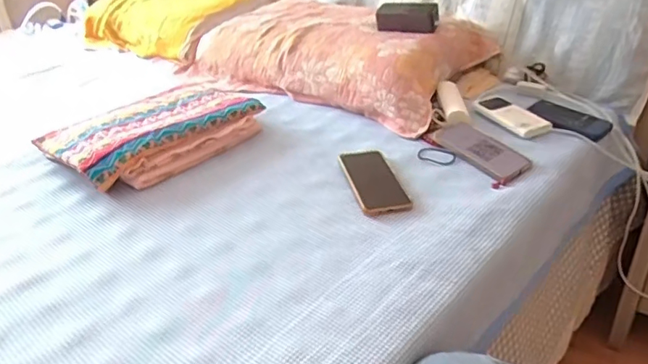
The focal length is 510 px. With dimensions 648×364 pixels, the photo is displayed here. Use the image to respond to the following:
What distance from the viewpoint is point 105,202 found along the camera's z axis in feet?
2.668

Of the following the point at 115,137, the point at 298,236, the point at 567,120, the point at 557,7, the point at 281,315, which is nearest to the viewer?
the point at 281,315

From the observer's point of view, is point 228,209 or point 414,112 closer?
point 228,209

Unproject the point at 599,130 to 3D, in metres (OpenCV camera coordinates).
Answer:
(0.499, -0.094, 0.927)

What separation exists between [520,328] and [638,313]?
504 millimetres

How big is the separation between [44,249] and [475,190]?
64.2 centimetres

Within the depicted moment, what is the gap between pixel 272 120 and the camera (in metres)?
1.021

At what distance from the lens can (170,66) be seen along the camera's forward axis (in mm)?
1378

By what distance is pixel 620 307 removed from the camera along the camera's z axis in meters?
1.112

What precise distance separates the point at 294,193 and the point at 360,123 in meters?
0.264

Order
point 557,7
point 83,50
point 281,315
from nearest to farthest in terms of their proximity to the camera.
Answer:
point 281,315 < point 557,7 < point 83,50

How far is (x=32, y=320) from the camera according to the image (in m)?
0.604

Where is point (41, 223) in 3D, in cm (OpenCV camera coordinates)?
(-42.4, 6.3, 76.9)

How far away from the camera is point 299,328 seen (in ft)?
1.928

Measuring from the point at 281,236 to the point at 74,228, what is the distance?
311 mm

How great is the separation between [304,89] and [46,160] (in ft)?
1.729

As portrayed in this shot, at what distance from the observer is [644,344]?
3.617 ft

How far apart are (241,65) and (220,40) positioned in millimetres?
120

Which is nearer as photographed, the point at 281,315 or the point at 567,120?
the point at 281,315

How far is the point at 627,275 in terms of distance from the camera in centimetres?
102.7

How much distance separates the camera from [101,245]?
0.723 meters

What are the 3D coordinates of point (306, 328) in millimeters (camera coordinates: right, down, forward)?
(-20, 168, 588)

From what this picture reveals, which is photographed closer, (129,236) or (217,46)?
(129,236)
